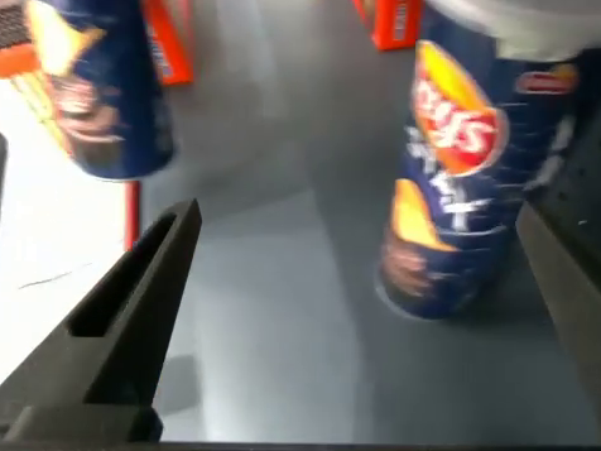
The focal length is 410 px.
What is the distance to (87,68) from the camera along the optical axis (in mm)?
220

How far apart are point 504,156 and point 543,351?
18.6 centimetres

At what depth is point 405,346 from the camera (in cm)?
26.8

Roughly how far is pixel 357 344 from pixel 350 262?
6.0 centimetres

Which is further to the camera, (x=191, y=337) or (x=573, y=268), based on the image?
(x=191, y=337)

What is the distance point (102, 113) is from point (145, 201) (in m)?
0.119

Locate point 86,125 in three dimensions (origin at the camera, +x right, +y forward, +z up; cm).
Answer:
(-12.0, 24.5, 5.6)

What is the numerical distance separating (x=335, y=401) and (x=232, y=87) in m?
0.308

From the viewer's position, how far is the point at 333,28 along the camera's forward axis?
46.5cm

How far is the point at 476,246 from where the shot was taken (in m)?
0.177

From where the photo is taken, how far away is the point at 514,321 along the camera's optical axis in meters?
0.270

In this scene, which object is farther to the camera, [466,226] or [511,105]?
[466,226]

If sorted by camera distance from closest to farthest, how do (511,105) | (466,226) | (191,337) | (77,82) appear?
(511,105), (466,226), (77,82), (191,337)

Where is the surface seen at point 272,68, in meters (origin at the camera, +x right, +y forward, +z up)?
(-0.029, 0.433, 0.161)

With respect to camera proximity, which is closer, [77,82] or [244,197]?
[77,82]

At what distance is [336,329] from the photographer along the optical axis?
0.913 feet

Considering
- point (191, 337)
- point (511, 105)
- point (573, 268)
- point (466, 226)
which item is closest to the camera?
point (573, 268)

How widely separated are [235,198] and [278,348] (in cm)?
12.8

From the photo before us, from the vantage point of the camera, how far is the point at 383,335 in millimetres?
273

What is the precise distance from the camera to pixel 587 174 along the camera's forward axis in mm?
228

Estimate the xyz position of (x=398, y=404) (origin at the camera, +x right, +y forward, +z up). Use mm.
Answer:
(60, 250, -109)

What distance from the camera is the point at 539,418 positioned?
0.780 feet

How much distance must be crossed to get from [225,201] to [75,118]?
0.127 m
